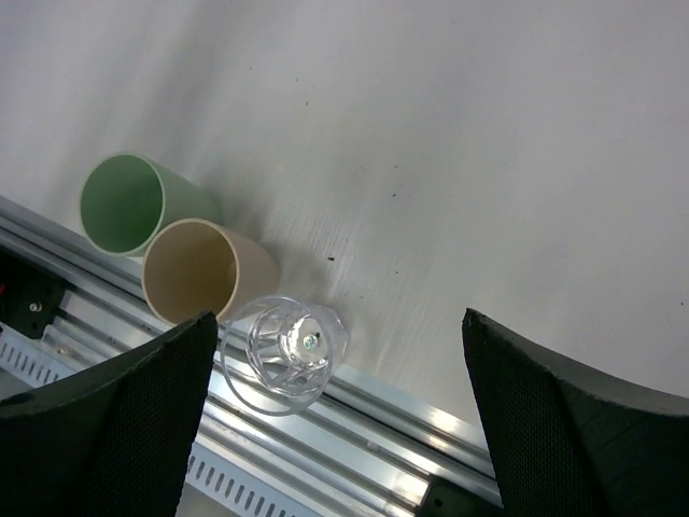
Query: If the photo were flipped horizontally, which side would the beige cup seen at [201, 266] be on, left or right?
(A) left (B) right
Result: B
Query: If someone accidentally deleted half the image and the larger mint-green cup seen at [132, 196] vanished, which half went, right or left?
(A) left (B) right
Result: A
